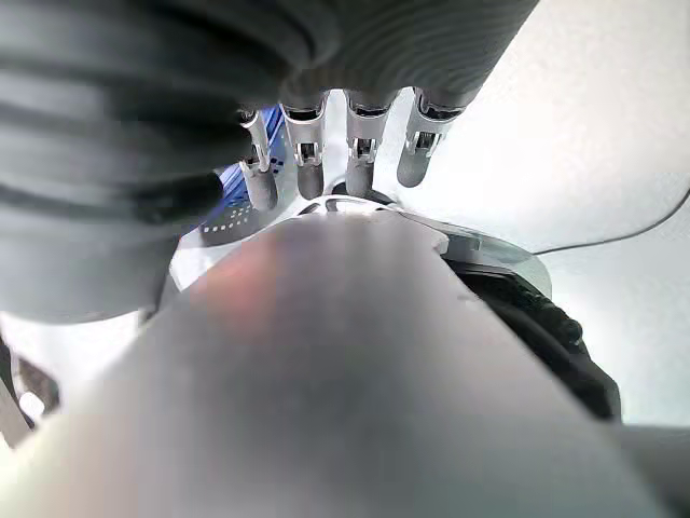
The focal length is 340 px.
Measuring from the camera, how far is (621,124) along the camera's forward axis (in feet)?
1.75

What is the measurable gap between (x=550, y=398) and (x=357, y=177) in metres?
0.15

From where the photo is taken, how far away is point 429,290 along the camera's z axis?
89 millimetres

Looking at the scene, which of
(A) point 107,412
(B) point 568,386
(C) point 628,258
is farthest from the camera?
(C) point 628,258

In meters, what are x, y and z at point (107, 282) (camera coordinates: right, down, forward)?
(-0.041, 0.001, 0.063)

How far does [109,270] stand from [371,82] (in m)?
0.07

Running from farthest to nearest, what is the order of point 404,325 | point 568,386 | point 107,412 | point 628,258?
point 628,258 → point 568,386 → point 404,325 → point 107,412

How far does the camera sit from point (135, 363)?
0.06 meters

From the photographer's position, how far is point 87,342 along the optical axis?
88 millimetres

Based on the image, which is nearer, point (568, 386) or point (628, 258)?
point (568, 386)

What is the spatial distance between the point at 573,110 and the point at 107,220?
2.263 feet

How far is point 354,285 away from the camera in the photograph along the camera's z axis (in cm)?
8.5

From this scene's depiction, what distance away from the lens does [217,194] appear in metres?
0.07

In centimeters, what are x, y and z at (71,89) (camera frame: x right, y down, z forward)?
(-2.9, -2.1, 3.9)

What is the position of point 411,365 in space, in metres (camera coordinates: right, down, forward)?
(0.015, 0.016, 0.060)

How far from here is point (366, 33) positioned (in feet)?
0.21

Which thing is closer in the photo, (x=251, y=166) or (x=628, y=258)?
(x=251, y=166)

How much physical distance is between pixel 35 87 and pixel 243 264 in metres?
0.07

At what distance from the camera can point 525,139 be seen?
0.56 m

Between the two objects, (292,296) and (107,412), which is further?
(292,296)

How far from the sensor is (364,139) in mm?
155

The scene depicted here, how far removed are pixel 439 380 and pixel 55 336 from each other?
97 mm

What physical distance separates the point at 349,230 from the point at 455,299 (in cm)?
4.7
